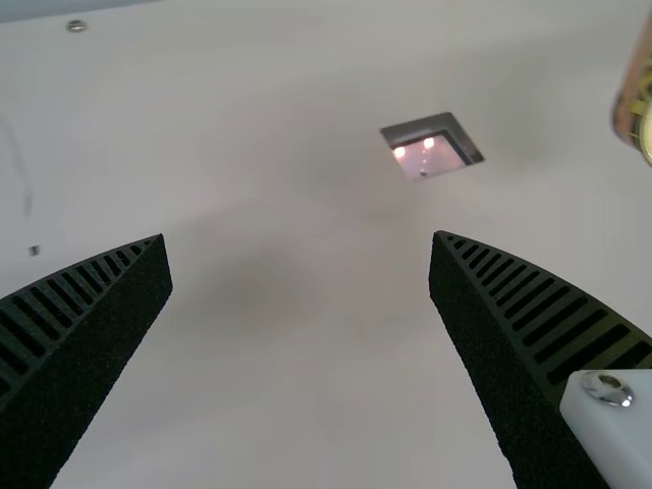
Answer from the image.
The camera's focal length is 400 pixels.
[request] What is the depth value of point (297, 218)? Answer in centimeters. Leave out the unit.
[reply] 24.6
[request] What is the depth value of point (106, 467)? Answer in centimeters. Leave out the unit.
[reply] 17.7
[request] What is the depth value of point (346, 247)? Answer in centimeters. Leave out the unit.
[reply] 23.9
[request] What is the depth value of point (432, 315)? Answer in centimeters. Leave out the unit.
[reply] 22.2
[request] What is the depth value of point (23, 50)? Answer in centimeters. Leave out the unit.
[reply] 30.1
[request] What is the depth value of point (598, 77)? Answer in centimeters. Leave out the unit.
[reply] 33.1
